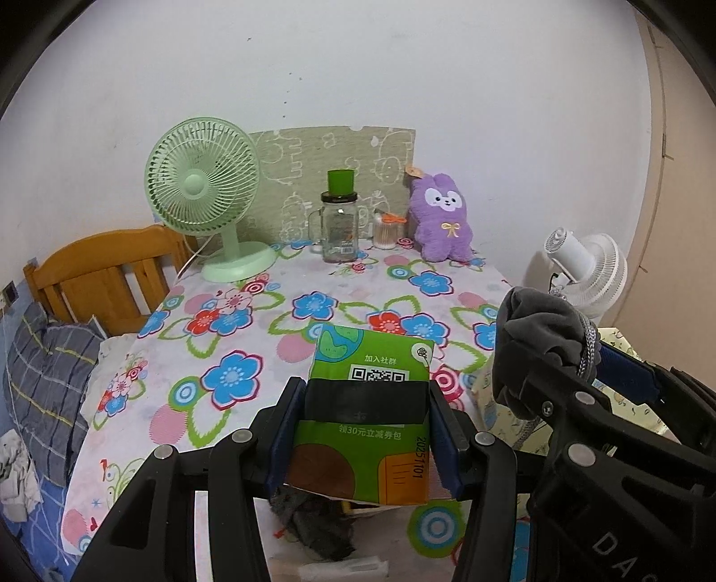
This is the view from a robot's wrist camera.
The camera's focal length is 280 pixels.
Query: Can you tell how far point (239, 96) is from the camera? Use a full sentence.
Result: The camera is separated from point (239, 96) by 432 millimetres.
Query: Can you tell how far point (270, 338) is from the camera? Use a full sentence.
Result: The camera is separated from point (270, 338) by 372 millimetres.
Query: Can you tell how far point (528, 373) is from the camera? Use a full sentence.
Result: The camera is separated from point (528, 373) by 84 millimetres.
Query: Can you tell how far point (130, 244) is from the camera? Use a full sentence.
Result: The camera is separated from point (130, 244) by 544 millimetres.
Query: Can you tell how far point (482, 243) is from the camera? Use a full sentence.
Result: The camera is separated from point (482, 243) by 730 millimetres.
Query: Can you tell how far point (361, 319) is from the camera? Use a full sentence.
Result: The camera is separated from point (361, 319) by 409 millimetres.
